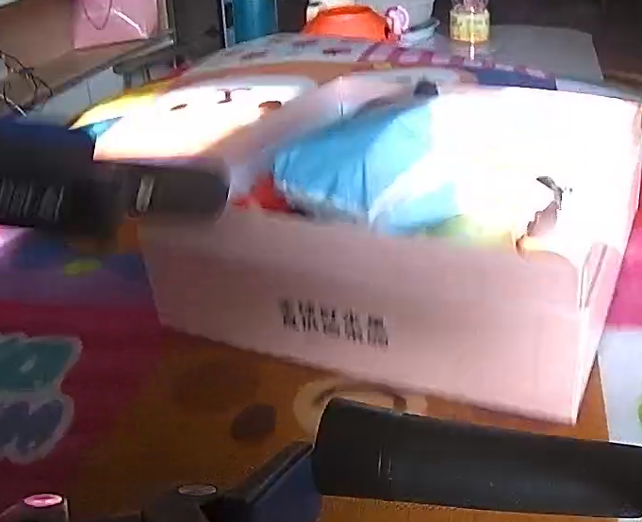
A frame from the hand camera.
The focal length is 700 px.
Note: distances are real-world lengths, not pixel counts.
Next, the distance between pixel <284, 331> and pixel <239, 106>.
about 0.361 m
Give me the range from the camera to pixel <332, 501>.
about 0.233 m
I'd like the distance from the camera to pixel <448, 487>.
about 0.123 m
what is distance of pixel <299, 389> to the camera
about 0.287 m
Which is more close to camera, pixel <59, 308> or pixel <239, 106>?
pixel <59, 308>
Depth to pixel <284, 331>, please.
about 0.291 m
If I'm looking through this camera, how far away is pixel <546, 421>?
about 0.250 m
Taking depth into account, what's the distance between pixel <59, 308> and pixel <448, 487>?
about 0.302 m
